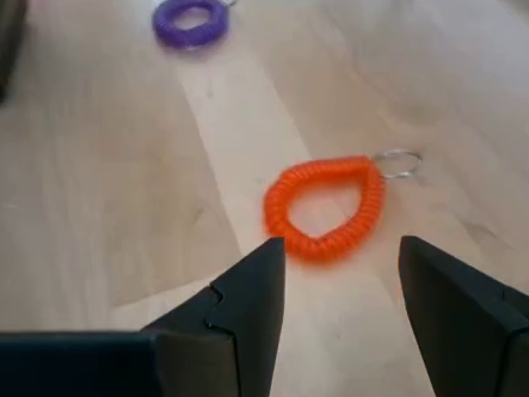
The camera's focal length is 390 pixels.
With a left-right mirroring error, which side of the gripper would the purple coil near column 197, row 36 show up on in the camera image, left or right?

Right

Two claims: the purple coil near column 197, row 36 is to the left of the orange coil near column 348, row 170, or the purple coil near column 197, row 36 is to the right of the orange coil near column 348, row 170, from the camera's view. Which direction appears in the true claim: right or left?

Left

